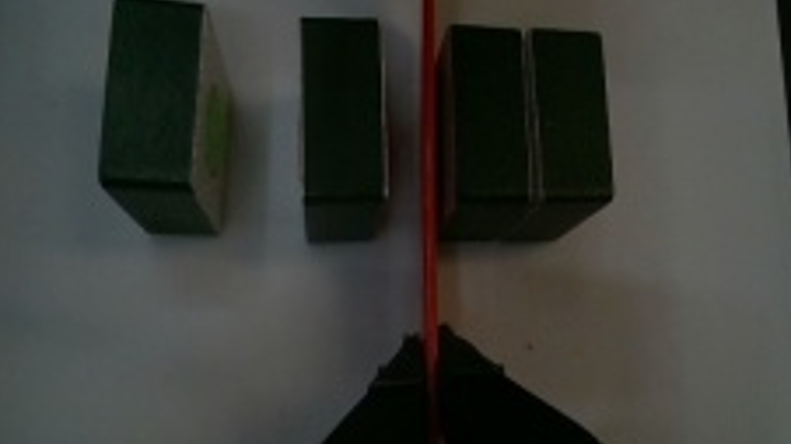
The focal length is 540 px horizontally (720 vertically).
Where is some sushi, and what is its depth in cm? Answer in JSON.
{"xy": [355, 120], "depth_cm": 11.3}
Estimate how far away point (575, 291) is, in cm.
14.8
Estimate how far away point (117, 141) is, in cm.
10.4
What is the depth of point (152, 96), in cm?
10.6
